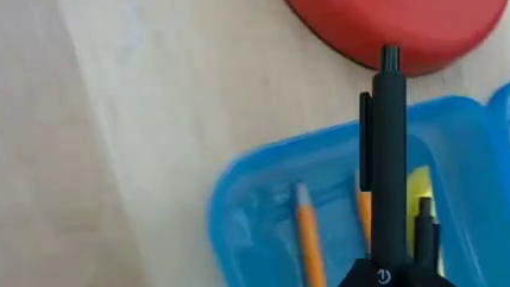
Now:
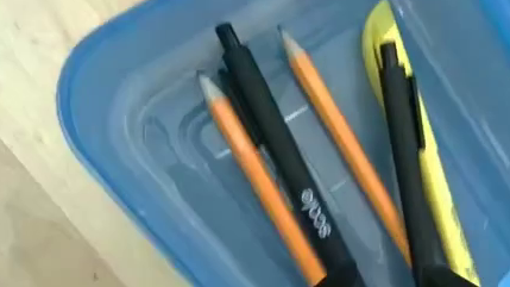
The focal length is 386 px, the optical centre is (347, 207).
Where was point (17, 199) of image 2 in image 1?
[111, 248]
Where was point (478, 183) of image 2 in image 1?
out of view
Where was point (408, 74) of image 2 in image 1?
[435, 222]
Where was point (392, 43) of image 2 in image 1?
[428, 198]
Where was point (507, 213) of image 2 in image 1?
out of view
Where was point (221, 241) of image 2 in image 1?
out of view
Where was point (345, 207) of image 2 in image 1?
out of view
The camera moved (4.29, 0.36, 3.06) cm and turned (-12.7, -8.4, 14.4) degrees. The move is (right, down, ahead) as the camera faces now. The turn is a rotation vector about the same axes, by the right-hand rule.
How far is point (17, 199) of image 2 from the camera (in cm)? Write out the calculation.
In image 1: (111, 248)
Lens distortion: too large to triangulate
Depth ≈ 12.1 cm
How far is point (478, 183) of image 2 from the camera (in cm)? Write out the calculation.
In image 1: out of view, so can't triangulate
Depth ≈ 17.6 cm
